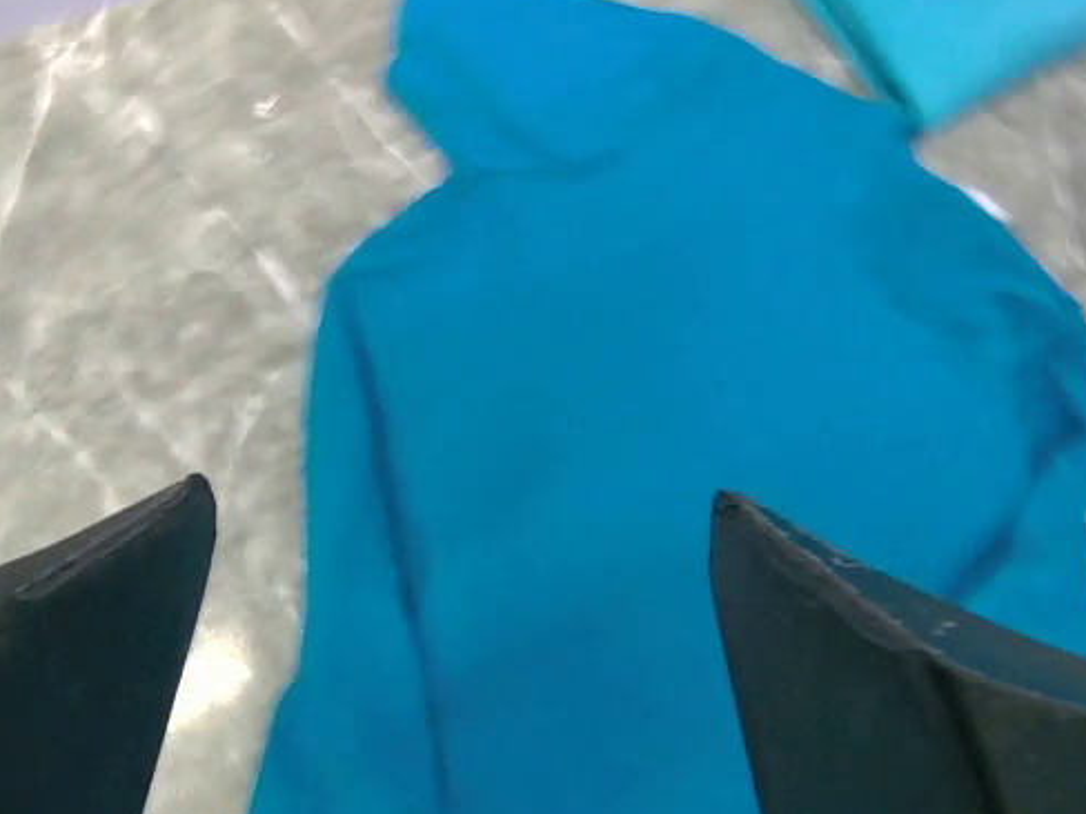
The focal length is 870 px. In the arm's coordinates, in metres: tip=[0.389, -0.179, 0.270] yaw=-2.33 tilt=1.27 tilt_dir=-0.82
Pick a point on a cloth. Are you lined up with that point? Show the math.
Cloth: at (686, 276)
Spot straight below the gripper: (373, 657)
Offset right in the picture ≈ 0.158 m
Offset up in the picture ≈ 0.207 m
Picture right, in the arm's axes = (cos(yaw), sin(yaw)) = (cos(-2.33), sin(-2.33)) = (-0.688, -0.725)
Picture up, in the arm's axes = (-sin(yaw), cos(yaw)) = (0.725, -0.688)
Move = offset right × picture right + offset up × picture up = 0.158 × (-0.688, -0.725) + 0.207 × (0.725, -0.688) = (0.041, -0.257) m
Target = tip + move = (0.389, -0.179) + (0.041, -0.257) = (0.430, -0.436) m
Distance to move = √(0.041² + (-0.257)²) = 0.260 m
Lined up (within 0.02 m)? 0.260 ≥ 0.02, so no
